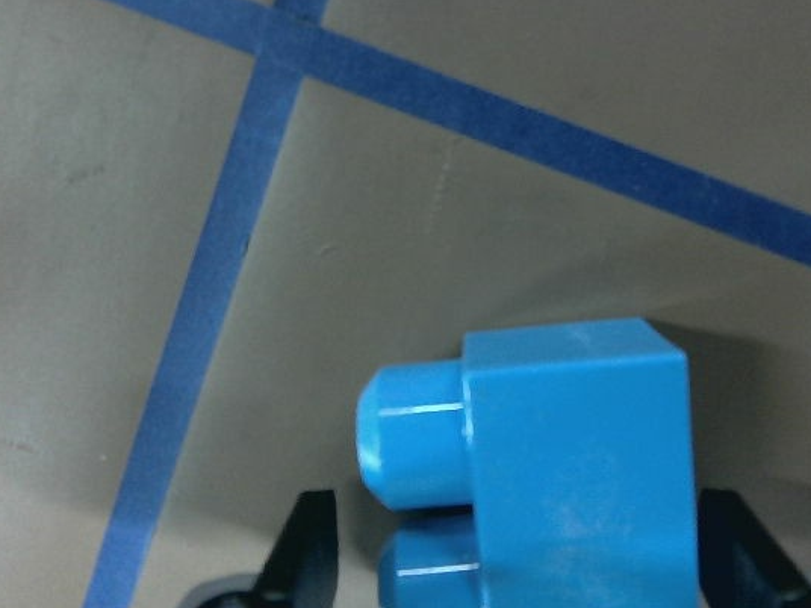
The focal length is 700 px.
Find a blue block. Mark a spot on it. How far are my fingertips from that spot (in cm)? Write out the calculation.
Where the fingertips would meet: pixel (524, 514), depth ≈ 16.0 cm
Blue block: pixel (554, 430), depth ≈ 11.9 cm
Forward = object depth - fingertip depth = 11.9 - 16.0 = -4.1 cm
Right of the fingertips ≈ 0.2 cm
Down from the fingertips ≈ -2.9 cm
Distance = √(forward² + right² + down²) = √((-4.1)² + 0.2² + (-2.9)²) = 5.0 cm
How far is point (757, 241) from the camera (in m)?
0.147
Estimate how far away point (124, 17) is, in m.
0.140
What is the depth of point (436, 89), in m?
0.142
